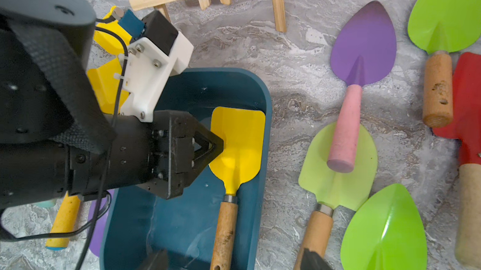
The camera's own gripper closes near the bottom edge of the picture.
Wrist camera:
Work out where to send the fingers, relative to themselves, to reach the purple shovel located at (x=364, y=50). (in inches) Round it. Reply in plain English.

6 inches to the right, 3 inches up and 9 inches forward to reach the purple shovel located at (x=364, y=50).

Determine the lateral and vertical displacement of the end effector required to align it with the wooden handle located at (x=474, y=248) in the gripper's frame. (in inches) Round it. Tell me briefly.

Shift 7 inches to the right and 2 inches down.

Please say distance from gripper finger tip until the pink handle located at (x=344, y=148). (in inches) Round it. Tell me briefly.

Around 7 inches, I'd say.

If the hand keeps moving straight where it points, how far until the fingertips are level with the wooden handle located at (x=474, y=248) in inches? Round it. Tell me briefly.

Close to 2 inches.

